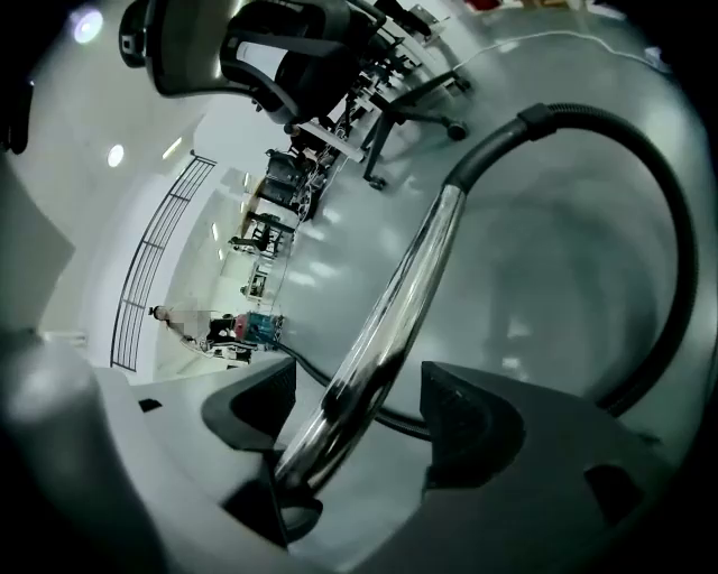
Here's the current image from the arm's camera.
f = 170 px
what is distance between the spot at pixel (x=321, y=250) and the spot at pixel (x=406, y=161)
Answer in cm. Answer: They're about 77.6 centimetres apart.
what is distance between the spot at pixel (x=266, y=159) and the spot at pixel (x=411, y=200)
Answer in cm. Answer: They're about 530.5 centimetres apart.
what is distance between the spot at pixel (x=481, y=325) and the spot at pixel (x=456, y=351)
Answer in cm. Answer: They're about 7.4 centimetres apart.
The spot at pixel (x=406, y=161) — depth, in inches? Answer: 24.2 inches or so.
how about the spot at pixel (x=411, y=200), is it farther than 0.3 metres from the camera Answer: yep
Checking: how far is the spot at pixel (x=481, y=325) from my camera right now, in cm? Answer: Roughly 27.5 centimetres from the viewpoint.
